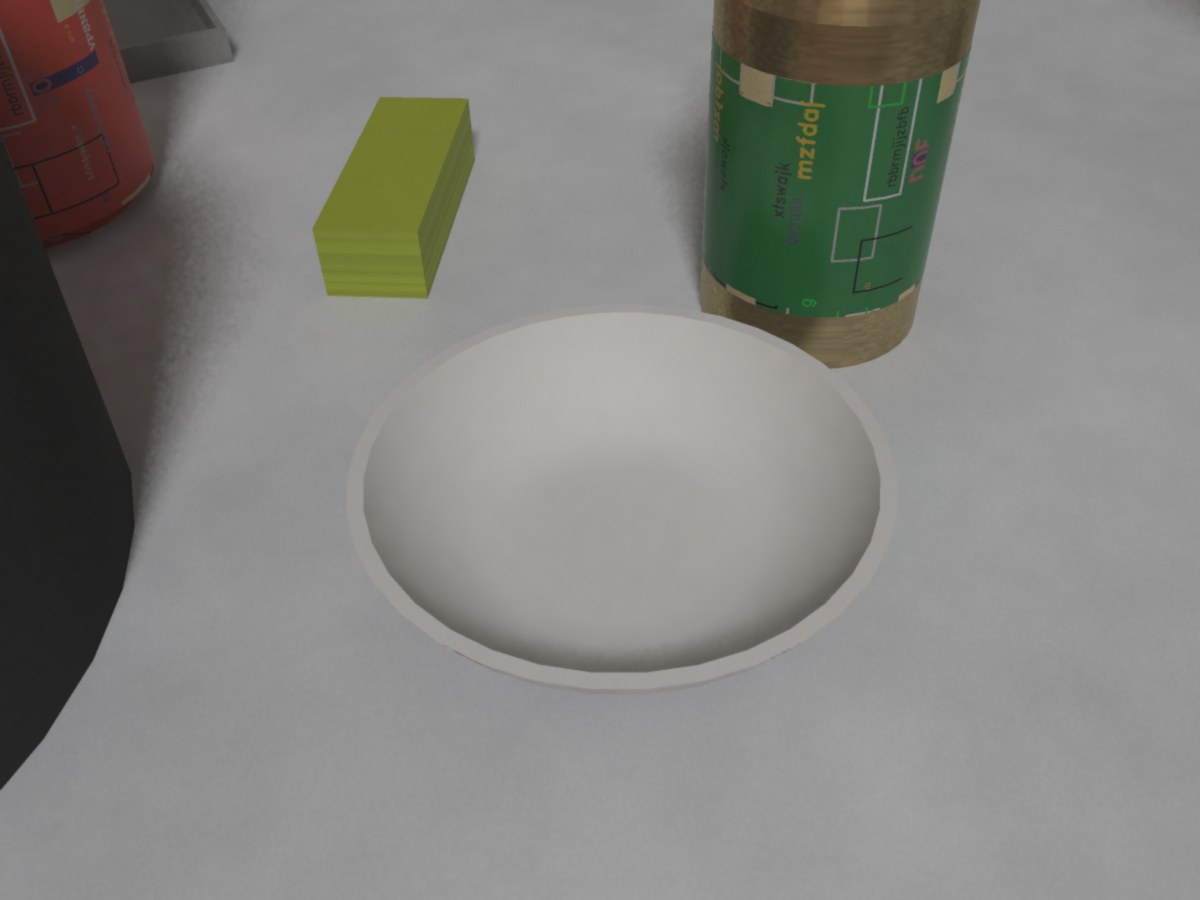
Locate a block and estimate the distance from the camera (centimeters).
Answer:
(396, 199), 28.4 centimeters

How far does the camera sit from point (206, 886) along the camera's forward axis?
0.562 feet

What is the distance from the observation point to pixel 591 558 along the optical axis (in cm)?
21.4

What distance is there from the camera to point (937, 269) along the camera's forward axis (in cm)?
29.1

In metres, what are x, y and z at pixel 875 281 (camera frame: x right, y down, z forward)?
(0.061, -0.038, 0.247)

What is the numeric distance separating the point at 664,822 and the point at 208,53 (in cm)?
32.9

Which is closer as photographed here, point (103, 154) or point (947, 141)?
point (947, 141)

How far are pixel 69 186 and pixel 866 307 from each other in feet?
0.69

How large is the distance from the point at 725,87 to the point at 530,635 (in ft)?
0.39

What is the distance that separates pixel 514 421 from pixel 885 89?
0.326 ft

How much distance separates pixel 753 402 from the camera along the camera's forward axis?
23.1cm

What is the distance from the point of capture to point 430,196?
285 mm

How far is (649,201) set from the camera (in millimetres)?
320

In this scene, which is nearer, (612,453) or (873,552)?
(873,552)

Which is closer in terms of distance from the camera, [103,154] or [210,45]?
[103,154]

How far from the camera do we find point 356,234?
0.28 m

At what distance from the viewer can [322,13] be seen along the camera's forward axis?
42.9 centimetres

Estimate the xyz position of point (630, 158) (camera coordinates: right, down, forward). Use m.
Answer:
(0.009, -0.089, 0.339)
